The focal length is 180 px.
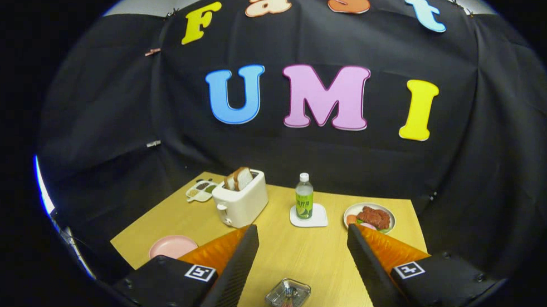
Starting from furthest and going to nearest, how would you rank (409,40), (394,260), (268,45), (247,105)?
(247,105) → (268,45) → (409,40) → (394,260)

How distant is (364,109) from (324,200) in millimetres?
483

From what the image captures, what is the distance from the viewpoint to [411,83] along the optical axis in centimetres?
51.8

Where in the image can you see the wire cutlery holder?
(288, 292)

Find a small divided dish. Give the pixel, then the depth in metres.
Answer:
(199, 191), 0.897 metres

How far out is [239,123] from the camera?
893 millimetres

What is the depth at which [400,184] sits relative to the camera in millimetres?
717

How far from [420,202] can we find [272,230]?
0.805m

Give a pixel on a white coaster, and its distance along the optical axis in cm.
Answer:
(319, 218), 63.9 cm

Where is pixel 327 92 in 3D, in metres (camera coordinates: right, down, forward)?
(0.210, -0.284, 0.672)

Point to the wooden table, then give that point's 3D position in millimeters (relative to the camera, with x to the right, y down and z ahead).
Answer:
(299, 256), at (68, 362, 474)

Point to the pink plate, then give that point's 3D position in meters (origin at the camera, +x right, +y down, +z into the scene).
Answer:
[171,246], at (-0.388, 0.371, 0.502)

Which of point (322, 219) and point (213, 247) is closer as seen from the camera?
point (213, 247)

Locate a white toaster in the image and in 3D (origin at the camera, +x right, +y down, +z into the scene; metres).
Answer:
[241, 203], at (-0.112, 0.189, 0.587)

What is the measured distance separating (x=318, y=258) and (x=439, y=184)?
762mm

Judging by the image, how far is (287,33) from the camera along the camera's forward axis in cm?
62.3

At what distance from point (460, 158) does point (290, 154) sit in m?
0.862

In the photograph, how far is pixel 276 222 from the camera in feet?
2.137

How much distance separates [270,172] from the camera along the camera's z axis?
95.0 cm

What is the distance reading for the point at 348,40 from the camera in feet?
1.791

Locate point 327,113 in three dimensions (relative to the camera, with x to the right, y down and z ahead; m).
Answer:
(0.219, -0.190, 0.712)

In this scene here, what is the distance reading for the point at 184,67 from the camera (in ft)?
2.870
